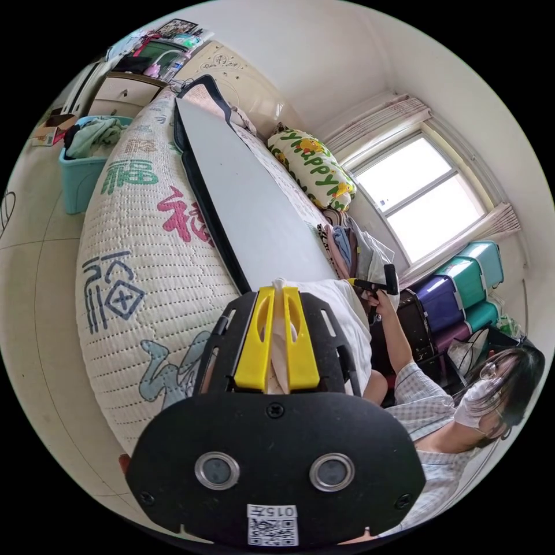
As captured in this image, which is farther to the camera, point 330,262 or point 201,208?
point 330,262

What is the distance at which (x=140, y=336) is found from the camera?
0.103 metres

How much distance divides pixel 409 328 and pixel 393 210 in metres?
1.507

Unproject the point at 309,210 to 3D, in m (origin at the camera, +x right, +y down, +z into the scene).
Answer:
(0.189, -0.479, 0.981)

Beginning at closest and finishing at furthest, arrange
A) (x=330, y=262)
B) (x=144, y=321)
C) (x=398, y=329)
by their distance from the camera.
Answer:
(x=144, y=321), (x=398, y=329), (x=330, y=262)

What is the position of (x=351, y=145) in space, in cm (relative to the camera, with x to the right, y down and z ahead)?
(92.6, -178.9, 152.0)

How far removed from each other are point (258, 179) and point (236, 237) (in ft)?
1.269

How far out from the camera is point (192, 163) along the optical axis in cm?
25.6

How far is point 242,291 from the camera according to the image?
214 mm

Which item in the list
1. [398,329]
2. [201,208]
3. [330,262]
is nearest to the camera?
[201,208]

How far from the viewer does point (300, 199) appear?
0.944 m

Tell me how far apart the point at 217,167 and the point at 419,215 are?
236.1 cm

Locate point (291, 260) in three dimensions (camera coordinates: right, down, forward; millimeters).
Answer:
(26, -55, 374)

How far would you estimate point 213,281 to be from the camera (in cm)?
19.0

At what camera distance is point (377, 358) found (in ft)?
3.856

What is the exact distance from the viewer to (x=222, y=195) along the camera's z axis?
0.276 metres

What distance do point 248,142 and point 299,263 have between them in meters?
1.112

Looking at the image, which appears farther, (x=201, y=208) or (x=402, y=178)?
(x=402, y=178)

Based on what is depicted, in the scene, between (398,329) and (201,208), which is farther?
(398,329)

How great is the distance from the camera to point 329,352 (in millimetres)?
72

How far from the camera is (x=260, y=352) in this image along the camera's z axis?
0.073m

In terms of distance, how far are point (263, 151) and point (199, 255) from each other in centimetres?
137.3

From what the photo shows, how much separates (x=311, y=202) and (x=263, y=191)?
1060mm
